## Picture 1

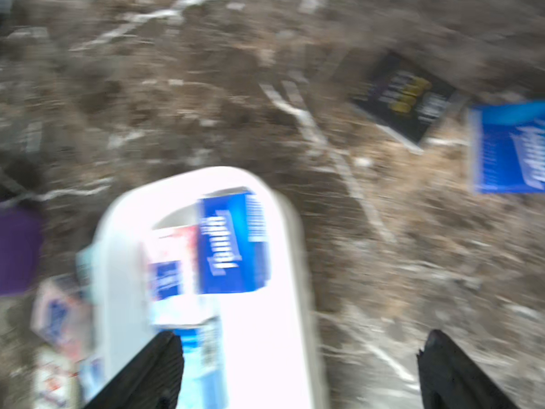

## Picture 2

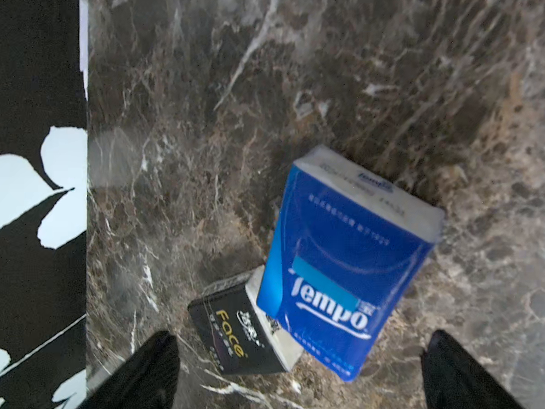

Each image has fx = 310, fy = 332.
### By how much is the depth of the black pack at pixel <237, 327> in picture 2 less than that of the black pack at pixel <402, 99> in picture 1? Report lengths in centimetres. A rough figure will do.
5

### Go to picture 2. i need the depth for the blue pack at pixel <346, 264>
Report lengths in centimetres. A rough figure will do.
11

